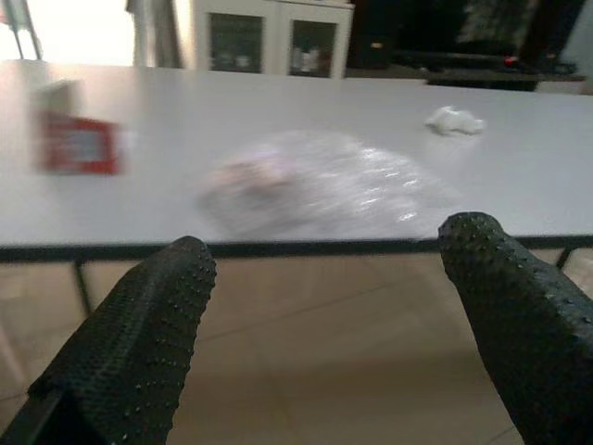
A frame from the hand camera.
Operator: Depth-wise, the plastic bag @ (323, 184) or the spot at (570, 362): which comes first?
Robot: the spot at (570, 362)
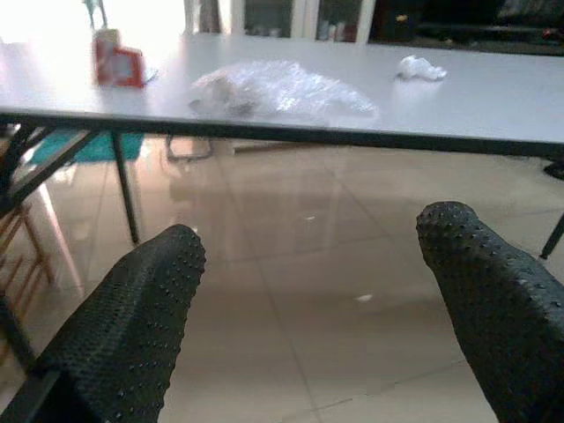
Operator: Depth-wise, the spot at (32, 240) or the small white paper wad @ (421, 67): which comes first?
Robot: the small white paper wad @ (421, 67)
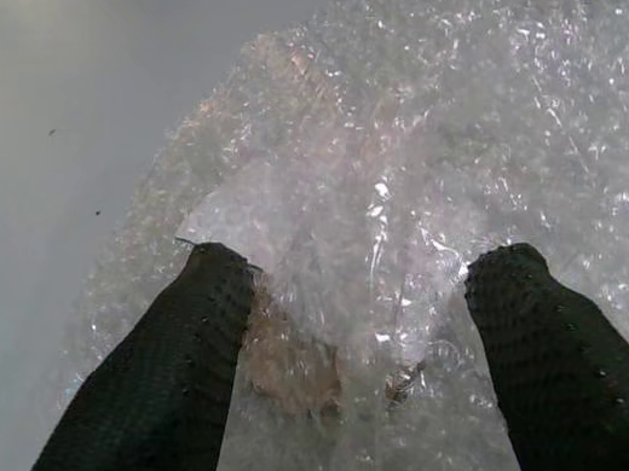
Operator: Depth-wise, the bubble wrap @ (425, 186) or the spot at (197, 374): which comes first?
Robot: the spot at (197, 374)
